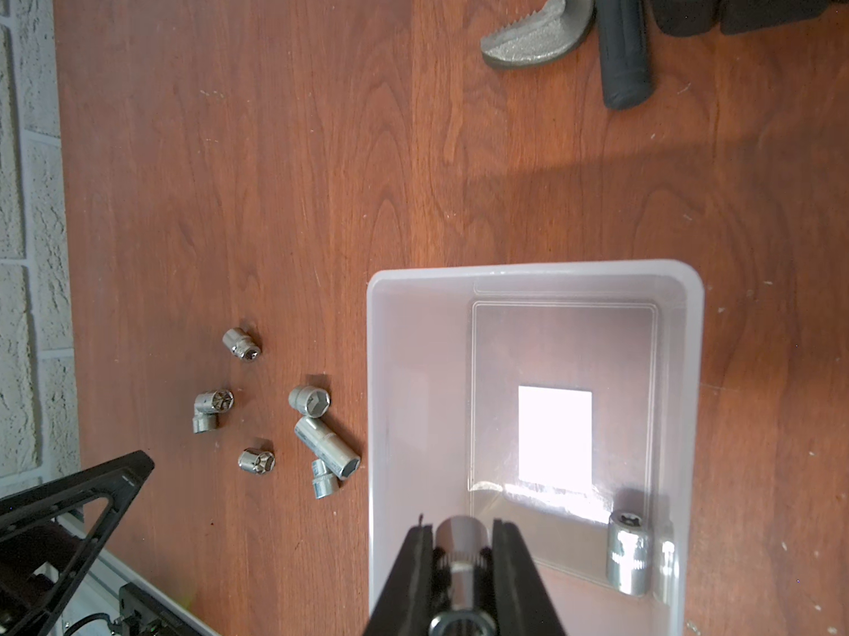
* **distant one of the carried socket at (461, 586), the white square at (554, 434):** white square
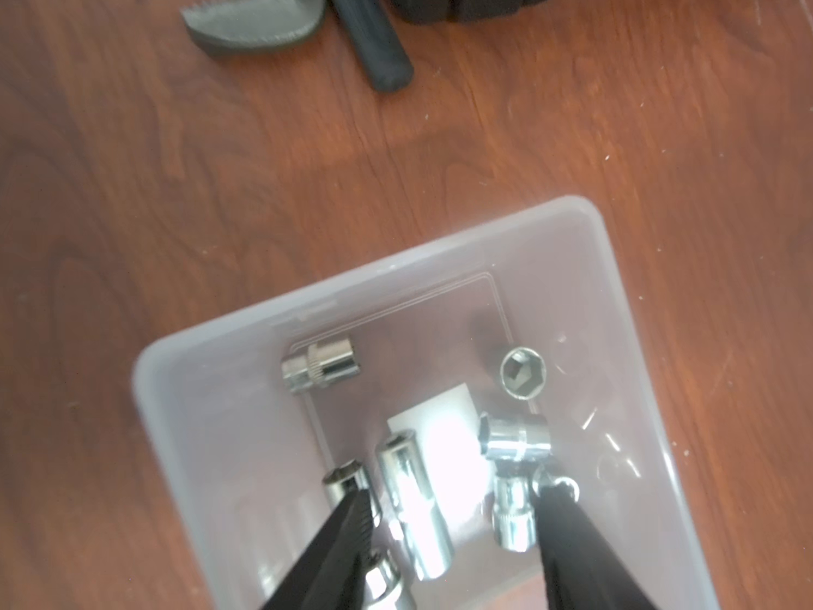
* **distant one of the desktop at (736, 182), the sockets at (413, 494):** desktop
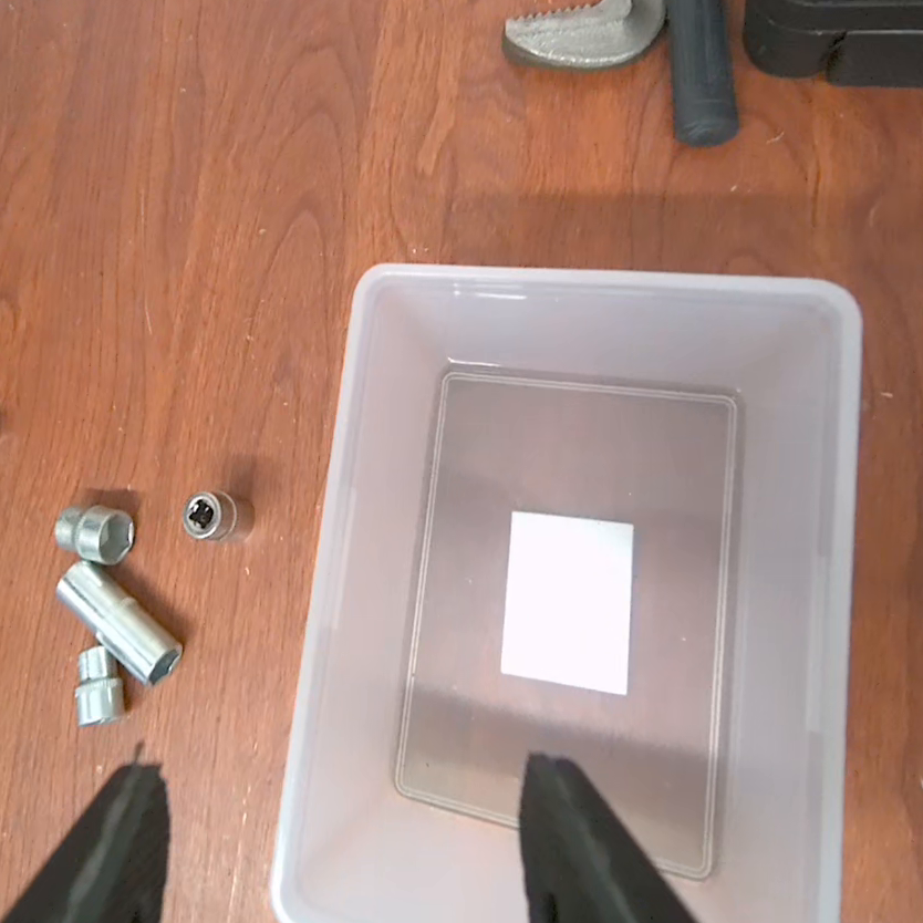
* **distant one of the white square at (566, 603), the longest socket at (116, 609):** longest socket
